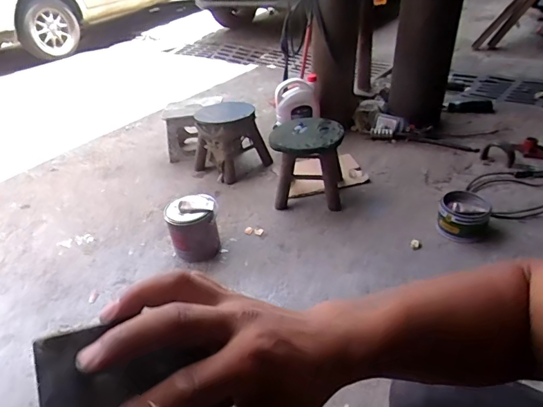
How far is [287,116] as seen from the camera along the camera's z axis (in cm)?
213.0

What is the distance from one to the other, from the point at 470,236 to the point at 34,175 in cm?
193.9

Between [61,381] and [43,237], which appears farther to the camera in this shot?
[43,237]

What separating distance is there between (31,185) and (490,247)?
1.940 m

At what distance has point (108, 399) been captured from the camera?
0.224 m

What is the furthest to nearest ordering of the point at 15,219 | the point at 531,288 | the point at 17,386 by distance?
the point at 15,219 > the point at 17,386 > the point at 531,288

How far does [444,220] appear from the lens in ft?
4.612

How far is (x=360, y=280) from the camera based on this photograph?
131.9cm

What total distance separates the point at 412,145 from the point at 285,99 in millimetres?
629

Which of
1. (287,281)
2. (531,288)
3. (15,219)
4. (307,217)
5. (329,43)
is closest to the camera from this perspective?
(531,288)

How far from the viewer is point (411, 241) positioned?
4.657 ft

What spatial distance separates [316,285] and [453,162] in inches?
38.23

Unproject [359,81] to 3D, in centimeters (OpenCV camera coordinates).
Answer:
(47.3, -65.5, 236.1)

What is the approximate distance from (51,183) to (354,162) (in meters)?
1.382

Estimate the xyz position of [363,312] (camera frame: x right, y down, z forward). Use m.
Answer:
(0.063, 0.076, 0.304)

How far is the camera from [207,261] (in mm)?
1382

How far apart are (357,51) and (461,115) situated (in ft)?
2.133

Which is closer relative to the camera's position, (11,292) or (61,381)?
(61,381)

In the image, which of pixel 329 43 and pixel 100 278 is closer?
pixel 100 278

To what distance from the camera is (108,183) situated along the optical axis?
1936 mm

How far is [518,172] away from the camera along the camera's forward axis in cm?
174.6

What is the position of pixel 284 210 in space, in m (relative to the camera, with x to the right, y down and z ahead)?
(0.050, 0.024, 1.633)

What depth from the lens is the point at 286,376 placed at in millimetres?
242
